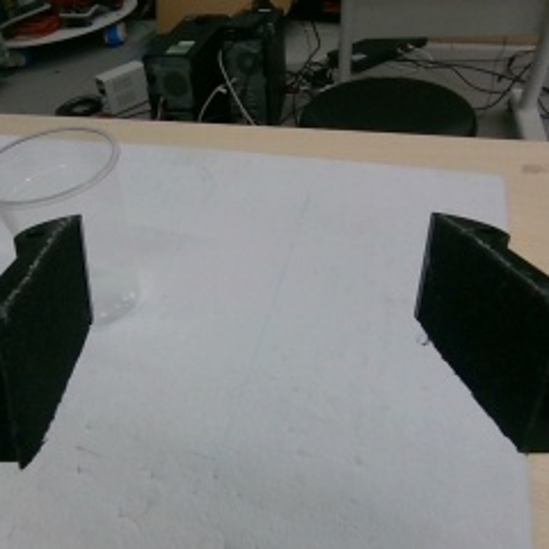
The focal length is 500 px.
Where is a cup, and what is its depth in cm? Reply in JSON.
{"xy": [44, 179], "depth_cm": 26.5}
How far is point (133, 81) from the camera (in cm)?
202.5
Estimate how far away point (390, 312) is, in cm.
26.7
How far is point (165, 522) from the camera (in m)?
0.201
